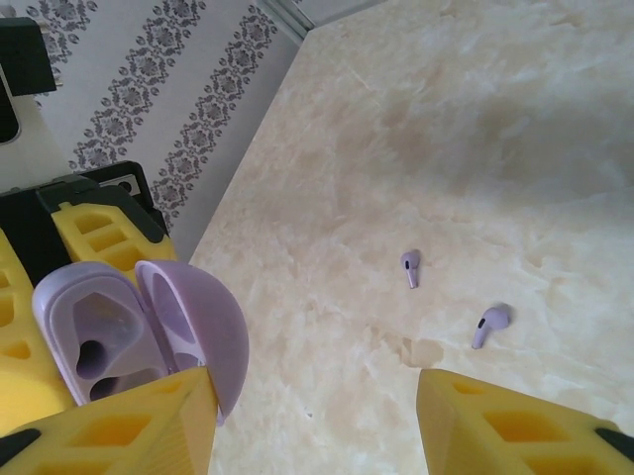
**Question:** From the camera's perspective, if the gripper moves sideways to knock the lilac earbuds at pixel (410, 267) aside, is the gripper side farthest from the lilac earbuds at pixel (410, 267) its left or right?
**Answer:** Left

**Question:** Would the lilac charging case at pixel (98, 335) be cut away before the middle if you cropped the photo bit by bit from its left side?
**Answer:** Yes

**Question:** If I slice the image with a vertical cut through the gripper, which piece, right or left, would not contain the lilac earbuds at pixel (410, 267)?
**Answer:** Left

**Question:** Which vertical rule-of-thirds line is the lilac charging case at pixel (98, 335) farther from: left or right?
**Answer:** Right

